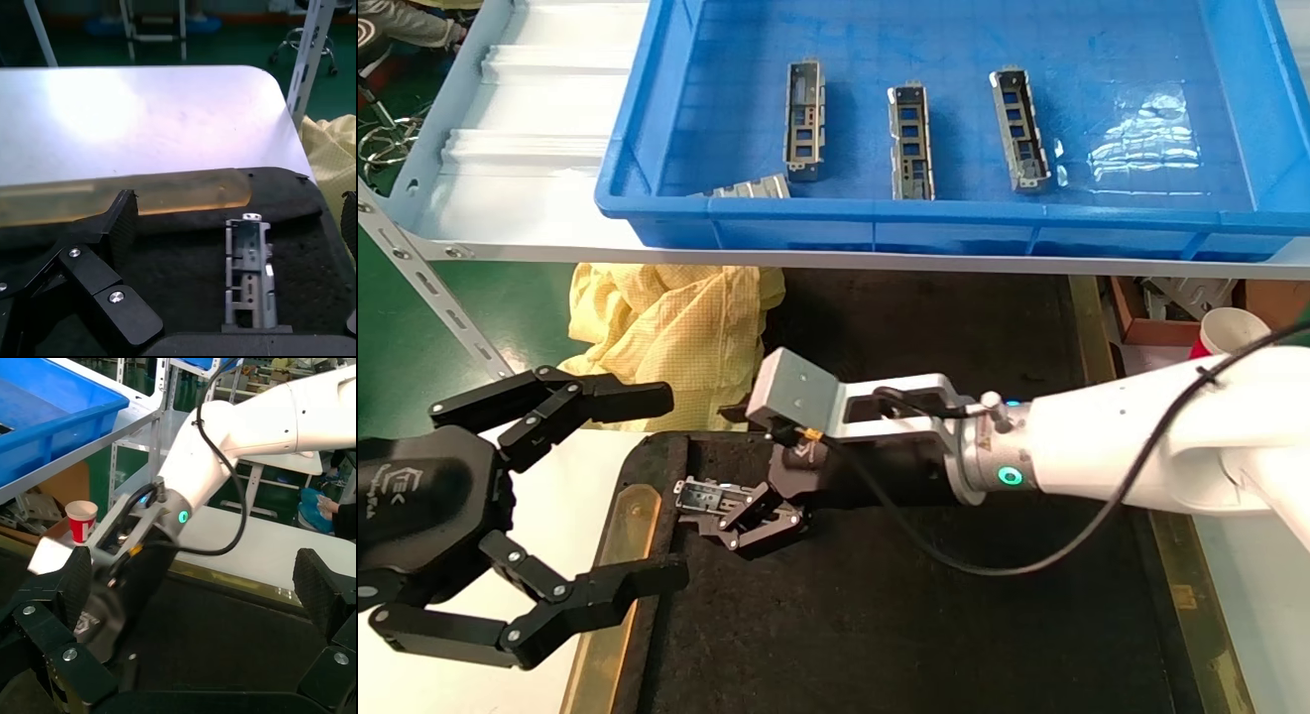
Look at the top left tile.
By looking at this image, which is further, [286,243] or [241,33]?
[241,33]

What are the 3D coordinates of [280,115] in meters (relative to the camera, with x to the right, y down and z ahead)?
(0.137, -0.083, 0.419)

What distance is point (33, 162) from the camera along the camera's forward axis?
37.1 centimetres

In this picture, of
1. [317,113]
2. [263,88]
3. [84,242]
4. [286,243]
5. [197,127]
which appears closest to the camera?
[84,242]

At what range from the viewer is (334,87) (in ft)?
5.757

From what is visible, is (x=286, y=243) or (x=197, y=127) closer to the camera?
(x=286, y=243)

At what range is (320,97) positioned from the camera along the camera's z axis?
169.0cm

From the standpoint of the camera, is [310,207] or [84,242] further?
[310,207]

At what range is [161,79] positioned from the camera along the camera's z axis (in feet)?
1.564

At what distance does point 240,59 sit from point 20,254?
1949mm

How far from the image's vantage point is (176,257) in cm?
26.9

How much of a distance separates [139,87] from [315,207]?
29.9 cm

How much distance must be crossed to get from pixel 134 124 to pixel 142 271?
20.5 cm

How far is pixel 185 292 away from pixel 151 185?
0.108 m

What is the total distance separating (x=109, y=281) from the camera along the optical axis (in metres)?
0.091

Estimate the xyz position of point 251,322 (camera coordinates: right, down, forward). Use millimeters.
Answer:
(54, 106, 230)

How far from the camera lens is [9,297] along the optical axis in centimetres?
9.0

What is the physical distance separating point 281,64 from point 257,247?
191.9 cm

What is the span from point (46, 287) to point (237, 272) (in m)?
0.174

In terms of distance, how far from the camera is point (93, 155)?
0.378 meters

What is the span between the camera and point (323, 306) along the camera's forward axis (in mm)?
237

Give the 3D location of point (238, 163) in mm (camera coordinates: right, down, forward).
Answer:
(70, -17, 366)

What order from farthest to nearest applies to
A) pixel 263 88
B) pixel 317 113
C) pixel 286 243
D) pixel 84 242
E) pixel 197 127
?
pixel 317 113
pixel 263 88
pixel 197 127
pixel 286 243
pixel 84 242
